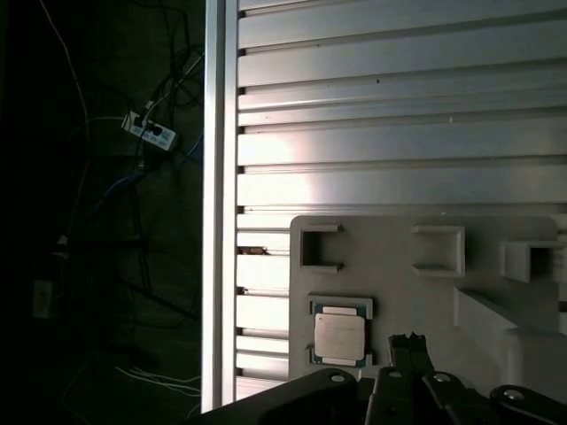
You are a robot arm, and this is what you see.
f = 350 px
the surface at 76,382 range from camera:
1243 mm
the surface at 413,166 camera distance:
299 mm
sensor-to-surface at 553,168 distance:
269 mm
depth order the surface at 452,95 vs the surface at 116,181 - farther:
the surface at 116,181
the surface at 563,229 depth estimate:
263 mm
camera-to-surface at 411,319 distance:
288 mm
true distance the surface at 563,229 to the surface at 413,166:
120 mm
